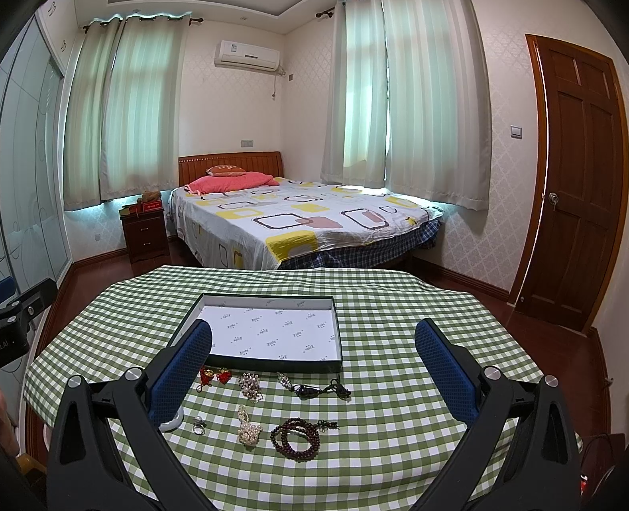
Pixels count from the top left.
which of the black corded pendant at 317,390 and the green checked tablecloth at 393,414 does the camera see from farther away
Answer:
The black corded pendant, I'd say.
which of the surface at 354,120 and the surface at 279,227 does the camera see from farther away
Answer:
The surface at 354,120, I'd say.
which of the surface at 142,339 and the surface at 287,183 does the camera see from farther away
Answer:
The surface at 287,183, I'd say.
